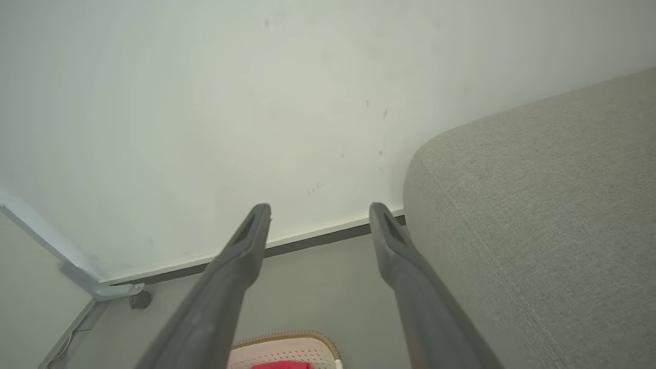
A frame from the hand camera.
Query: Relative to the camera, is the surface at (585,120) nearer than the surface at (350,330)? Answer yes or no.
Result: Yes.
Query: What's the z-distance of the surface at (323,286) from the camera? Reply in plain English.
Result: Relative to the camera, the surface at (323,286) sits at a depth of 65.8 cm.
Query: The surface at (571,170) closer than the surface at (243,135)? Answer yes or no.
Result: Yes.
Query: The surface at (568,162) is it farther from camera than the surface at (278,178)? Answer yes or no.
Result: No.
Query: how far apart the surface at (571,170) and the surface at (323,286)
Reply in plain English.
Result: The Euclidean distance from the surface at (571,170) to the surface at (323,286) measures 55.9 cm.
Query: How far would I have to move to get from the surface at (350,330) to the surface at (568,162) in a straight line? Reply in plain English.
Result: Straight-line distance, the surface at (350,330) to the surface at (568,162): 49.2 cm.
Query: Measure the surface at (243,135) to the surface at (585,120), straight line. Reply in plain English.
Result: Going straight from the surface at (243,135) to the surface at (585,120) covers 59.9 cm.
